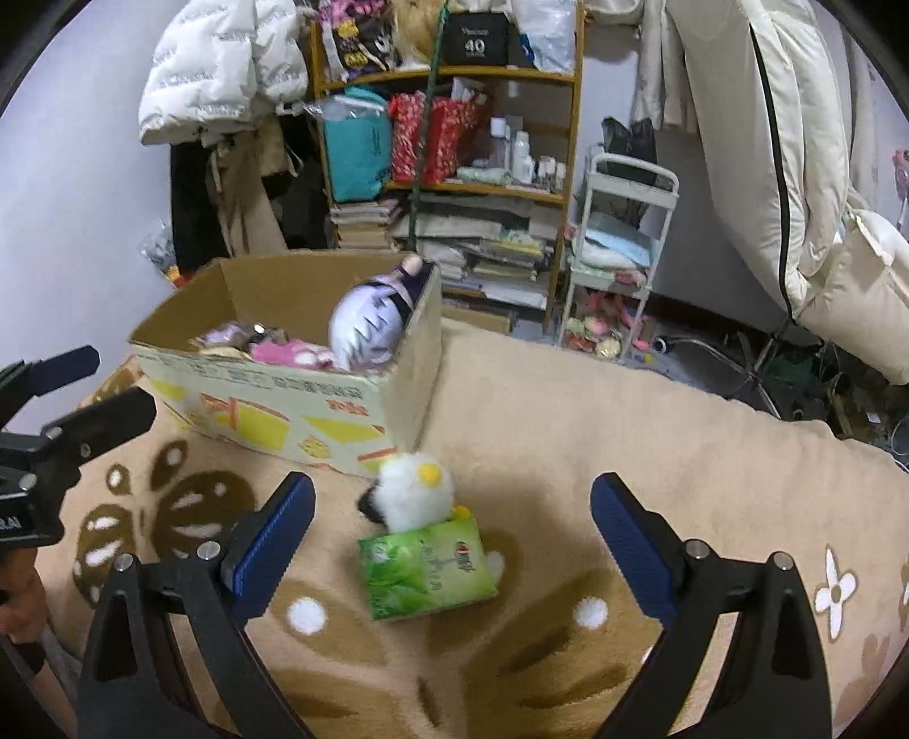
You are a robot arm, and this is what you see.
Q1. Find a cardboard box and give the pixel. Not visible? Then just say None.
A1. (284,415)

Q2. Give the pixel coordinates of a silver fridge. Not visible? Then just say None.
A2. None

